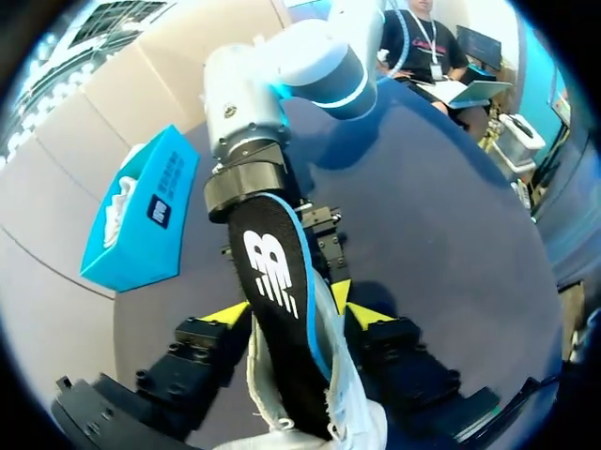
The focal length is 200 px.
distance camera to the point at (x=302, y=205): 7 in
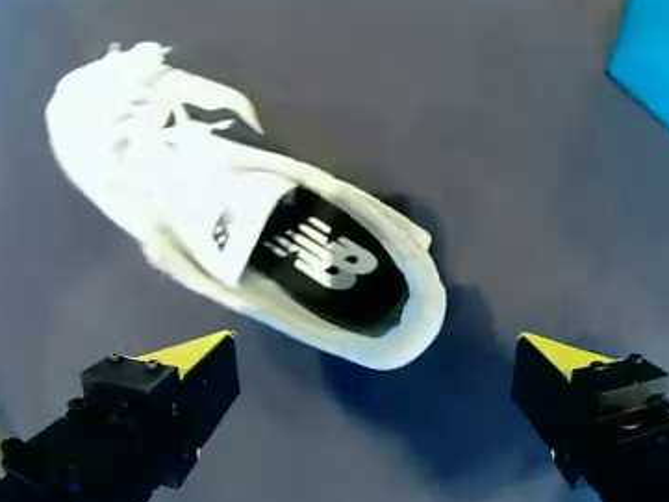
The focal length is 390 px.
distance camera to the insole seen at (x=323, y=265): 9 in
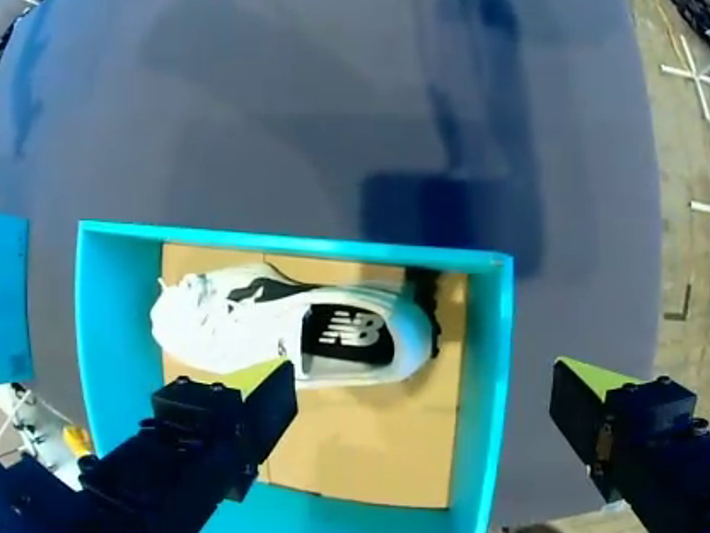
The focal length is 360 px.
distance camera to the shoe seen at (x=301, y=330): 10 in
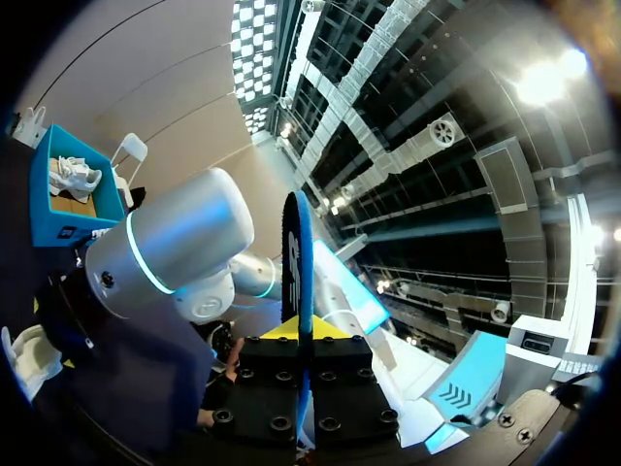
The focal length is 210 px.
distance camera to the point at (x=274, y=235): 89 in
